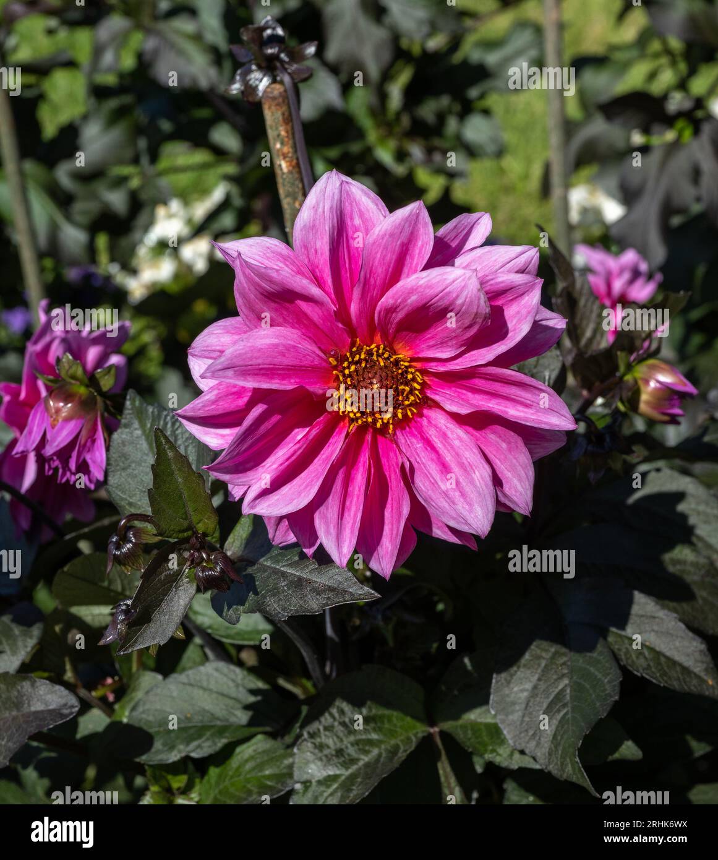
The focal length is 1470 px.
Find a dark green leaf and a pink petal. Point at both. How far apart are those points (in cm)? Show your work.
Dark green leaf: at (553, 685), depth ≈ 44.3 cm
Pink petal: at (500, 396), depth ≈ 39.9 cm
Difference in the image plane ≈ 8.8 cm
Depth difference = 44.3 - 39.9 = 4.4 cm
Distance = √(difference in the image plane² + depth difference²) = √(8.8² + 4.4²) = 9.8 cm
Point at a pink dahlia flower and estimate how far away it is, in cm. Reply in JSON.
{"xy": [376, 378], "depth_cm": 41.3}
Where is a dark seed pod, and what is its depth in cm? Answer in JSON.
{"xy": [268, 59], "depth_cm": 44.0}
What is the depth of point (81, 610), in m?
0.501
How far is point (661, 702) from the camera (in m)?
0.508
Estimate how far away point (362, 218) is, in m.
0.402
